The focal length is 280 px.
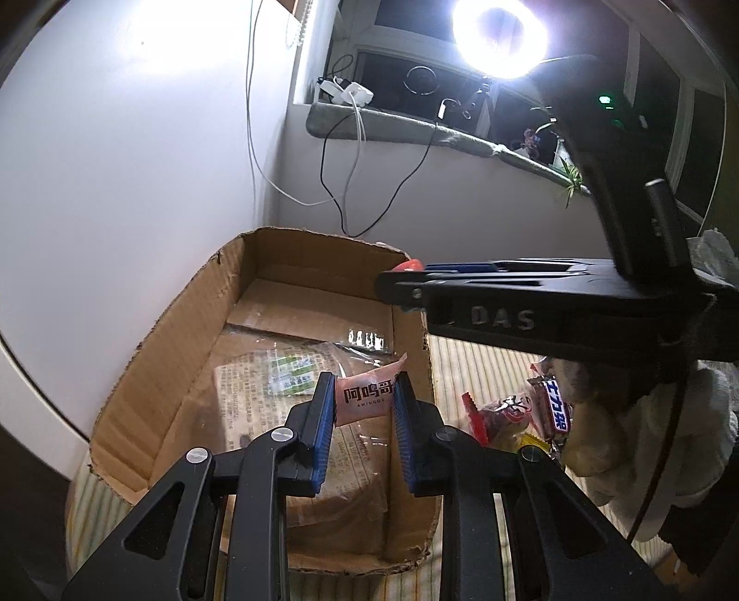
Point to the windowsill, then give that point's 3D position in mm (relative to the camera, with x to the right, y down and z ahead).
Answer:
(369,124), at (12, -383, 507)

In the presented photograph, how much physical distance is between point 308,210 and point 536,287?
0.633 m

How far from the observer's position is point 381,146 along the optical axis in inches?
21.15

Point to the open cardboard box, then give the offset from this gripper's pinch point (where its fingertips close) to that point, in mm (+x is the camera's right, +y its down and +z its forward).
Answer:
(184, 333), offset (-129, -16, 44)

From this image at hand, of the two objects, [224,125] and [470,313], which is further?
[224,125]

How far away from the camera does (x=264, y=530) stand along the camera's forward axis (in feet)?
0.140

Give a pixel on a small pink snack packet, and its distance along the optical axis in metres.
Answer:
[364,401], 0.119 metres

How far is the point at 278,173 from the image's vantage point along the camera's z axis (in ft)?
1.849

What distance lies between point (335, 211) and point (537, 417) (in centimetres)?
57.7

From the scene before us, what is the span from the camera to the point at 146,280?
0.698 feet

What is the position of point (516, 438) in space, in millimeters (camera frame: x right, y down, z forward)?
(122, 104, 186)

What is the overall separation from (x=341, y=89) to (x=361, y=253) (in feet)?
1.691

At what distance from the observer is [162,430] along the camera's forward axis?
14.0cm

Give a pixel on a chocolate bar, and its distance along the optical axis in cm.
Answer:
(554, 407), 20.5 cm

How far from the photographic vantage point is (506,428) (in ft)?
0.582

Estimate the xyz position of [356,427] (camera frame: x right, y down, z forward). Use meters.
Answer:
(-0.004, 0.065, 0.145)

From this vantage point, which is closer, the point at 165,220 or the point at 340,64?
the point at 165,220

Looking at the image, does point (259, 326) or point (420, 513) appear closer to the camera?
point (420, 513)

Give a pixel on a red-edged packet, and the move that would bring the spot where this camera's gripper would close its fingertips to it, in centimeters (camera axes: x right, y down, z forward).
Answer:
[489, 416], offset (9.3, 4.6, 5.5)

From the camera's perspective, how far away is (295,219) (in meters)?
0.648

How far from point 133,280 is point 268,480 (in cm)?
23.7

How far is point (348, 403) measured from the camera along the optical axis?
0.388ft

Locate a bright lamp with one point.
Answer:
(499, 36)
